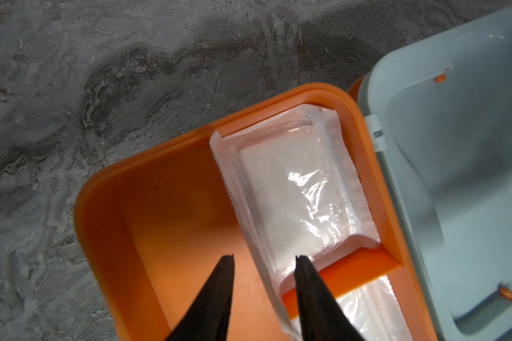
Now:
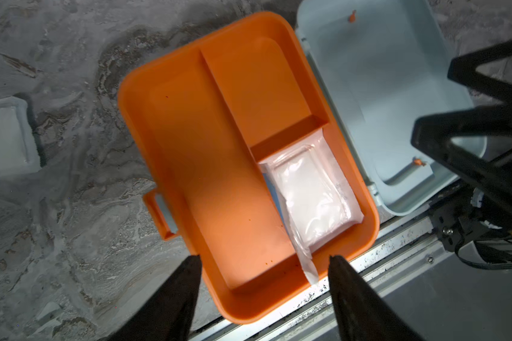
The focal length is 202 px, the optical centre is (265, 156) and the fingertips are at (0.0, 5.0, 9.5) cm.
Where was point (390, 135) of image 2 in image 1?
[476, 259]
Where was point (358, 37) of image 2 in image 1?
[446, 105]
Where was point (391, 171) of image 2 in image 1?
[466, 306]
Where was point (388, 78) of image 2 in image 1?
[482, 170]
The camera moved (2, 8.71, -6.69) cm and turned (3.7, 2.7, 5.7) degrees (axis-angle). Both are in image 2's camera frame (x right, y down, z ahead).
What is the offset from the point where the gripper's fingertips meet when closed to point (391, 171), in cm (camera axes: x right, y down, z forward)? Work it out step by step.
In image 1: (466, 306)
Lens distortion: small
Without the rotation = (466, 306) rotated by (-3.7, -2.7, -5.7) degrees = (471, 299)
Parallax in y = 299 − 171 = 128 px
Pixels from centre = 299 − 156 = 143 px
Depth = (focal length × move down − pixels from centre × move ahead) / parallax = (202 × 8.71 − 143 × (-6.69)) / 128 = (1759.42 − (-956.67)) / 128 = 2716.09 / 128 = 21.2 cm
Right of the camera = (x − centre x) × depth / focal length = (391 − 265) × 21.2 / 202 = 13.2 cm
Down from the camera = (y − centre y) × depth / focal length = (171 − 156) × 21.2 / 202 = 1.6 cm
Offset = (right, down, depth) − fingertips = (13.2, 1.6, 21.2) − (0.0, 5.0, 9.5) = (13.2, -3.4, 11.7) cm
Between the fingers? no
